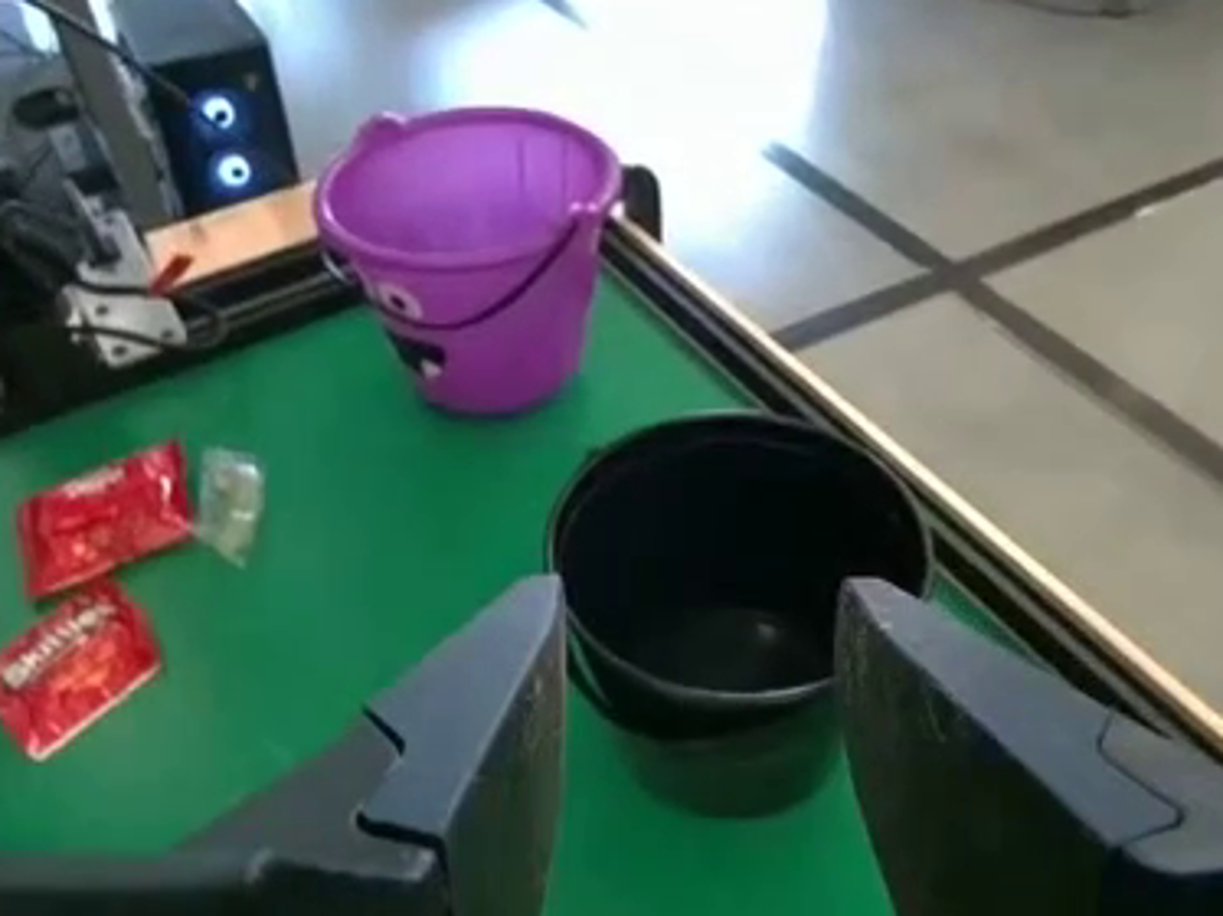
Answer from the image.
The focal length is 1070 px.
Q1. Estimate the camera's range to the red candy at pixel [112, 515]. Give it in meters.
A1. 0.577 m

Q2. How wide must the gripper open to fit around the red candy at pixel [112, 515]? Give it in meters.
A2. 0.088 m

